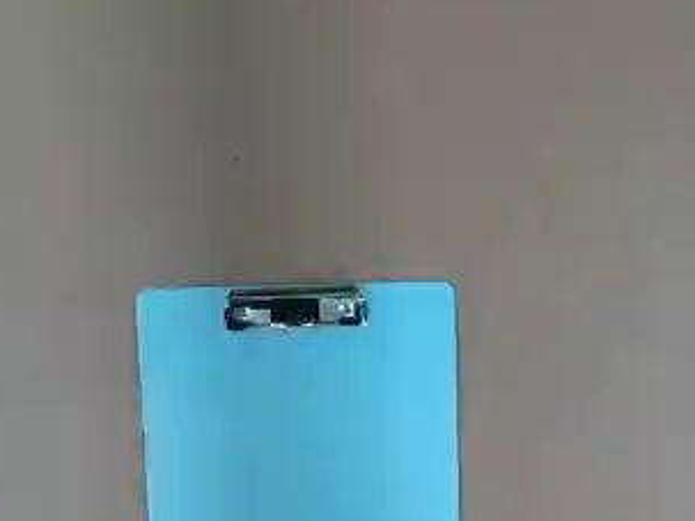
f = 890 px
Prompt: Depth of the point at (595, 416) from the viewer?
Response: Maybe 60.9 centimetres.

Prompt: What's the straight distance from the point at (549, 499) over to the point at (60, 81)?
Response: Somewhere around 44.7 centimetres.

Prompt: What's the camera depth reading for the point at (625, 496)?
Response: About 60.8 centimetres from the camera.

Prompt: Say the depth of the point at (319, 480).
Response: The point at (319, 480) sits about 62.6 centimetres away.

